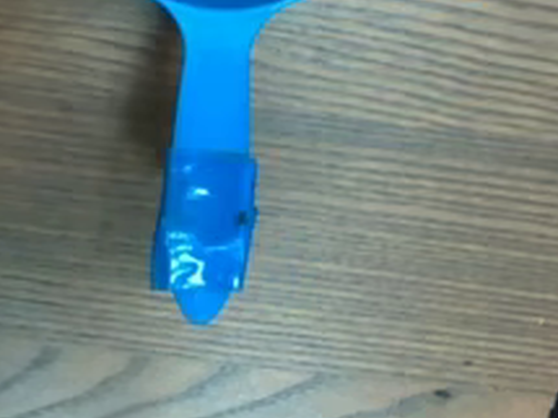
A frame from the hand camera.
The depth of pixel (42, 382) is 0.290 metres.
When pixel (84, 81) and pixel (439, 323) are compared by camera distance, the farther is pixel (439, 323).
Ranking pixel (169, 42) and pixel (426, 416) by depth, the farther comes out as pixel (426, 416).
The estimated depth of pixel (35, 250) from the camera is 0.275 metres.
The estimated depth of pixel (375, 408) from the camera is 0.314 metres.
